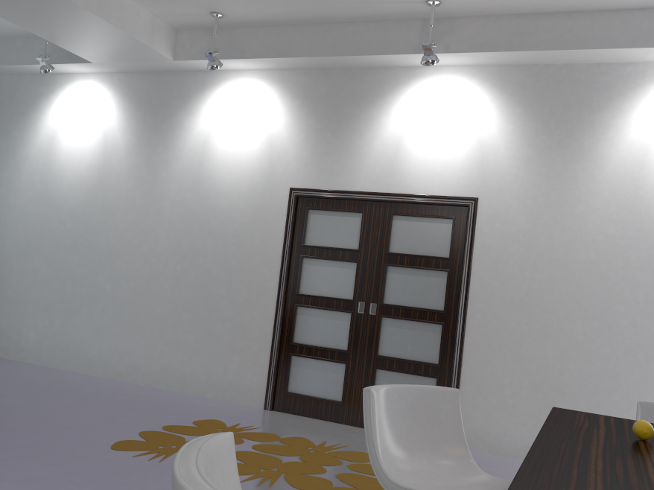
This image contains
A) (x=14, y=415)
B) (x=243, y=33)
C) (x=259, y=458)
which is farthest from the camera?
(x=243, y=33)

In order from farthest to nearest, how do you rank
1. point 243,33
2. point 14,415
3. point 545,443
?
point 243,33
point 14,415
point 545,443

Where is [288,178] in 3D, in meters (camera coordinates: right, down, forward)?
(-0.36, -0.63, 6.21)

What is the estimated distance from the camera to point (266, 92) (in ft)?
21.0

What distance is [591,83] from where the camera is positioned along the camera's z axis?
17.2 ft

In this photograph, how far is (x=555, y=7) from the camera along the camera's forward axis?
502cm

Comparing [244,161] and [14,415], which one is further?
[244,161]

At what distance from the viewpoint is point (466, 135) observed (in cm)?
559

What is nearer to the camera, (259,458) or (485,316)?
(259,458)

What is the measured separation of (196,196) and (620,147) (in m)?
3.90

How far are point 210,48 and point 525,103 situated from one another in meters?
2.99

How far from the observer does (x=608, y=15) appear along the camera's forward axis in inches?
195

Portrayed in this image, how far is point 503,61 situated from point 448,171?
1.01 m

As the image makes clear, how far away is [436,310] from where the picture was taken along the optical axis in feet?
18.2

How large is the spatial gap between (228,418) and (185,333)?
1229 mm

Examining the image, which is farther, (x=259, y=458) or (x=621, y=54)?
(x=621, y=54)

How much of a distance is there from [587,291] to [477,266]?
88cm

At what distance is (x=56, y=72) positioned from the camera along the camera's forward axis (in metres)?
7.41

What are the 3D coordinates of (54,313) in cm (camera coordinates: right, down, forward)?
(-292, 73, 715)

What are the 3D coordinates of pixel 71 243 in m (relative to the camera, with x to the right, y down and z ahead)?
(-2.73, -0.02, 7.14)

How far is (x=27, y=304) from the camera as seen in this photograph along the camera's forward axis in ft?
24.0

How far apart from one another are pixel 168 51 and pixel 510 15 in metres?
3.22

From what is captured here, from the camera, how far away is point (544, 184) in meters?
5.30
